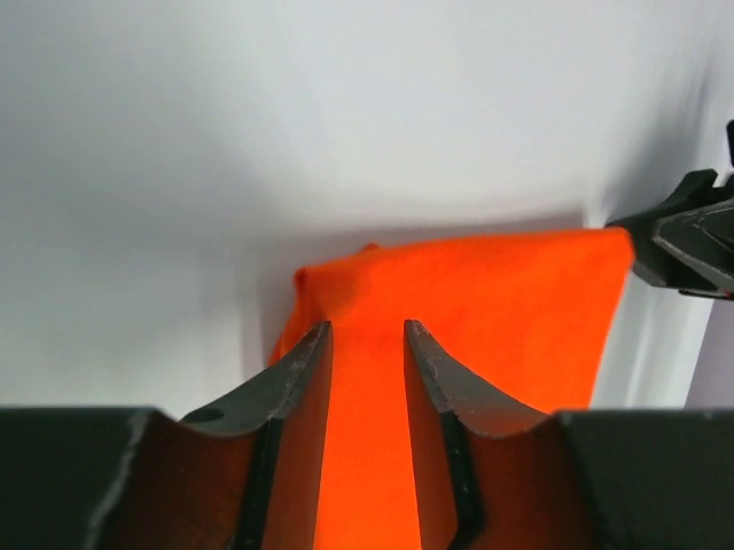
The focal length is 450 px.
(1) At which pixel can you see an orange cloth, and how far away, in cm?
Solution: [482, 298], 22.0 centimeters
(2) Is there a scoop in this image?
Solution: No
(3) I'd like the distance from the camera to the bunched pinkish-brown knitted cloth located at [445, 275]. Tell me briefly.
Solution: I don't see the bunched pinkish-brown knitted cloth anywhere in the frame.
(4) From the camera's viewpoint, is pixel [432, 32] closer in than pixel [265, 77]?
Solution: No
